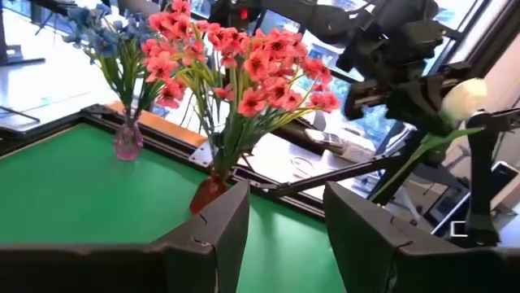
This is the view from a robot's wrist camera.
A stop to keep the white bud from being dragged toward the gripper should go on which side of the white bud, right or left, in the camera's view?
A) right B) left
Answer: B
For someone facing the camera, would it be right to tell them the white bud is on their left compared to the red vase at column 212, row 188?
A) yes B) no
Answer: A
Suppose the red vase was the goal and the gripper had been traveling to the left as the camera sees it. Has it stopped short or overshot?
A) overshot B) stopped short
Answer: B
Rotating the picture 90 degrees counterclockwise, which would sit farther right, the white bud or the red vase?
A) the white bud B) the red vase
Answer: B
